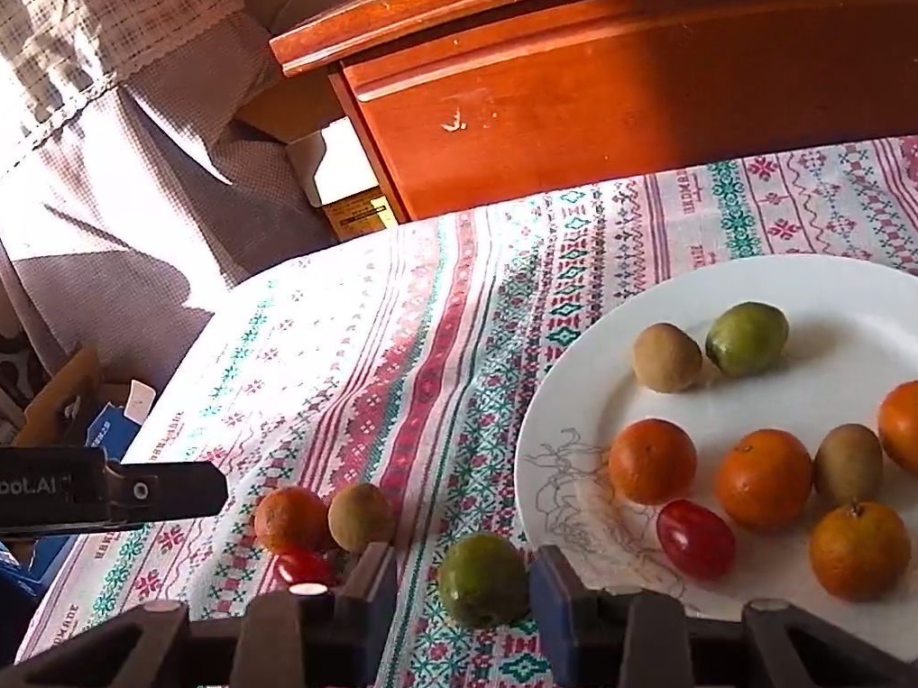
The vector from the curtain near (x=60, y=22) to the green fruit near (x=481, y=579) has a length of 58.4 cm.
The cherry tomato near (x=696, y=538) is approximately 2.1 cm in width.
The z-distance from the camera to the green fruit near (x=481, y=579) is 21.1 cm.
A string stretched from the orange near (x=290, y=518) to the cherry tomato near (x=696, y=538) would measure 16.0 cm.
